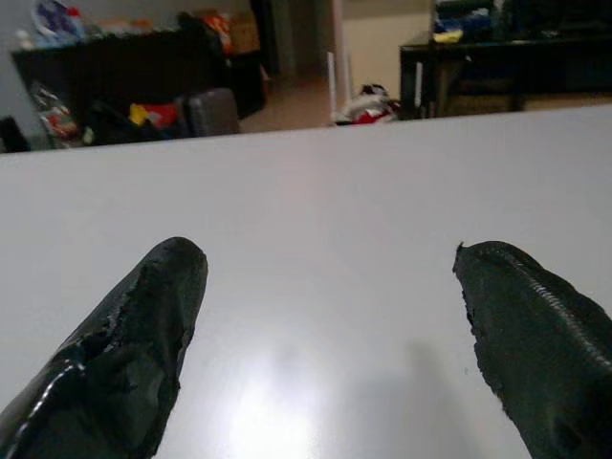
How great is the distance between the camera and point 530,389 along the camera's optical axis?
0.074m

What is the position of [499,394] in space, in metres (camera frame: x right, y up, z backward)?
(0.042, -0.037, -0.086)

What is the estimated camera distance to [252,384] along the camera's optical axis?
0.714 feet

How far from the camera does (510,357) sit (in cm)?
8.0

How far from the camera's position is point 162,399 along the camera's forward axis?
70mm

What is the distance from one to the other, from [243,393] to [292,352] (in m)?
0.037

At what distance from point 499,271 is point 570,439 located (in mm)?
31

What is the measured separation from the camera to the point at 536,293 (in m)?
0.072

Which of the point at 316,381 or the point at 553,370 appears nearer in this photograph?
the point at 553,370

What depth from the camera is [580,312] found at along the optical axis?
65mm

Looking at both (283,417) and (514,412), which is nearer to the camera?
(514,412)

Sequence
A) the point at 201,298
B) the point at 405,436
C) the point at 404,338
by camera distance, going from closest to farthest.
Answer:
the point at 201,298 → the point at 405,436 → the point at 404,338

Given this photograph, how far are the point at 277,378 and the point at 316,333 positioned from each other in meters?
0.039

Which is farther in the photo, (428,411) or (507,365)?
(428,411)

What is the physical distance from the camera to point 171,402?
0.245 feet

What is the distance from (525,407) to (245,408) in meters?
0.162

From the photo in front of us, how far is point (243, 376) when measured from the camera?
22.4 centimetres

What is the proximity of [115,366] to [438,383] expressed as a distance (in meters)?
0.184

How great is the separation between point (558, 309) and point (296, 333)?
19.5cm

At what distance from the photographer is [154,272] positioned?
3.05 inches

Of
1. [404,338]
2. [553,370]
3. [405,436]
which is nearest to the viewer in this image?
[553,370]

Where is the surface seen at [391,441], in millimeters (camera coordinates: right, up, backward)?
(39, -100, -180)

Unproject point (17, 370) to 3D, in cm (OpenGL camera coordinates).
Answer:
(-18.2, -9.2, -24.7)
